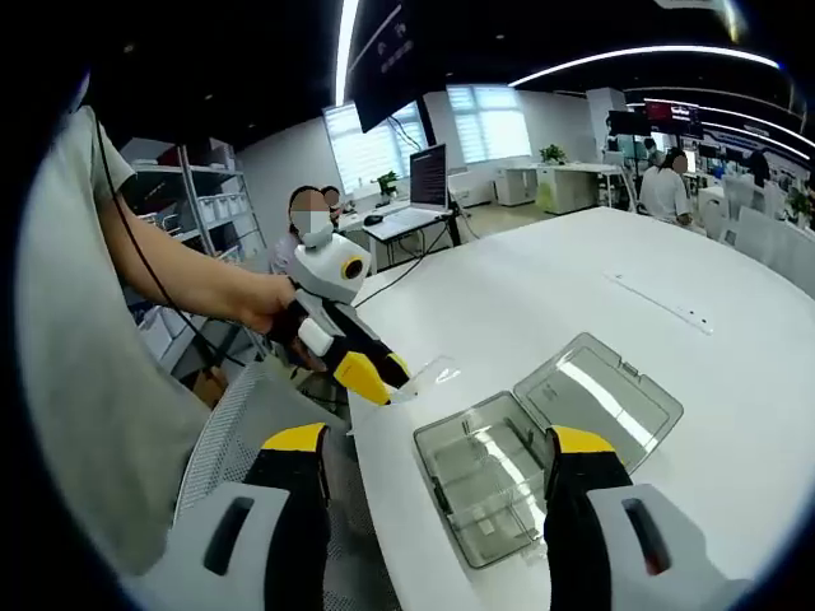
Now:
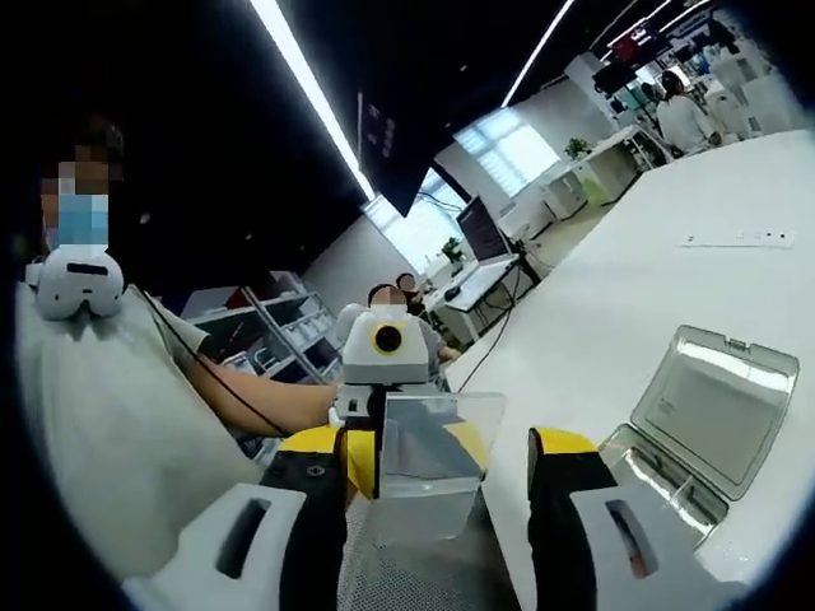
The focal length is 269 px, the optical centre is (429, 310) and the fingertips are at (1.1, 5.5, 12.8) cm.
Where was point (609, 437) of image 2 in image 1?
[487, 400]
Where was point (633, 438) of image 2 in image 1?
[510, 408]
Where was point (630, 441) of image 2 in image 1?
[507, 410]
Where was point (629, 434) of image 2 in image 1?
[508, 403]
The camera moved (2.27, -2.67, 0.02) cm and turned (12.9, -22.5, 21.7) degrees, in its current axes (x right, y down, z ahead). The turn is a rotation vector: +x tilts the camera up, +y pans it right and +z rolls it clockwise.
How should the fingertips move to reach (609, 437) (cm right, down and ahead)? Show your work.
Match in image 1: (487, 400)
Lens distortion: too large to triangulate
Estimated depth ≈ 20.6 cm
Right of the camera ≈ 18.3 cm
Down from the camera ≈ 12.9 cm
From the fingertips = (right, down, depth) − fingertips = (18.3, 12.9, 20.6) − (1.1, 5.5, 12.8) = (17.2, 7.4, 7.8) cm
Would closing now pinch that exact spot? no
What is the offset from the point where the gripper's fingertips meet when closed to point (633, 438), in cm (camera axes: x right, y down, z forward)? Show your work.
Match in image 1: (510, 408)
Lens distortion: too large to triangulate
Estimated depth ≈ 19.4 cm
Right of the camera ≈ 21.1 cm
Down from the camera ≈ 13.2 cm
From the fingertips = (right, down, depth) − fingertips = (21.1, 13.2, 19.4) − (1.1, 5.5, 12.8) = (20.0, 7.7, 6.6) cm
Would closing now pinch that exact spot? no
